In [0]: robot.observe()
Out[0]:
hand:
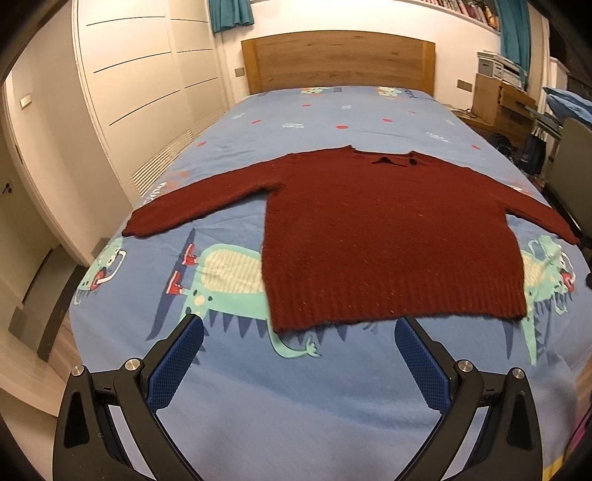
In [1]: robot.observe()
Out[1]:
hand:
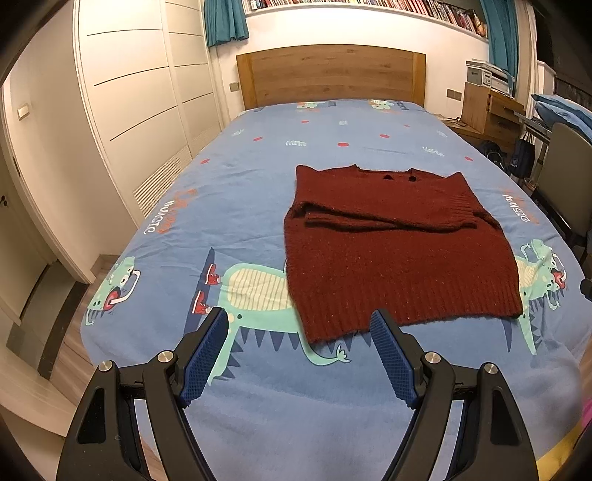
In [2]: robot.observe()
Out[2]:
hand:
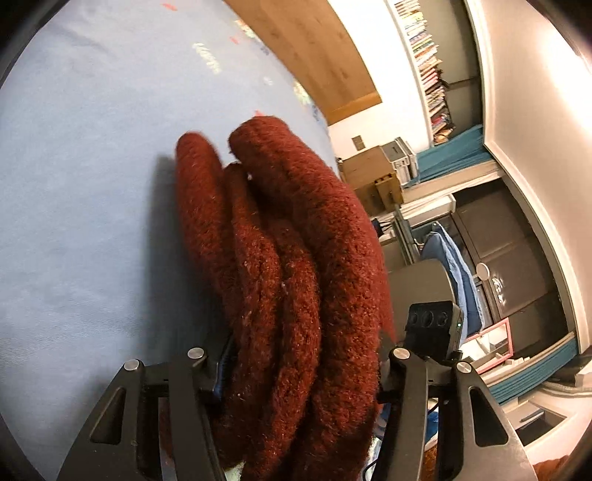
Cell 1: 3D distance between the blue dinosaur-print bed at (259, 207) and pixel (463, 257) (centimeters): 43.9
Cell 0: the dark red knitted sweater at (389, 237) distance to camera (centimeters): 32.4
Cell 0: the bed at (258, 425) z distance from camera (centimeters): 18.9
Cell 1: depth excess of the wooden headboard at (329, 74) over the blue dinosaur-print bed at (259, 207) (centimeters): 92.7
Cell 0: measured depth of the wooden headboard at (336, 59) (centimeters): 127.7
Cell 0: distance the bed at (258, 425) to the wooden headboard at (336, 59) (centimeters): 197.9
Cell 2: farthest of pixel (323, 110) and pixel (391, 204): pixel (391, 204)
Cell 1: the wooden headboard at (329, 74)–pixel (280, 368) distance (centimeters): 196.3
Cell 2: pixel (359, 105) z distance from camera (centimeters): 149.7
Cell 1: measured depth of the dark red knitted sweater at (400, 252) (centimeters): 36.7
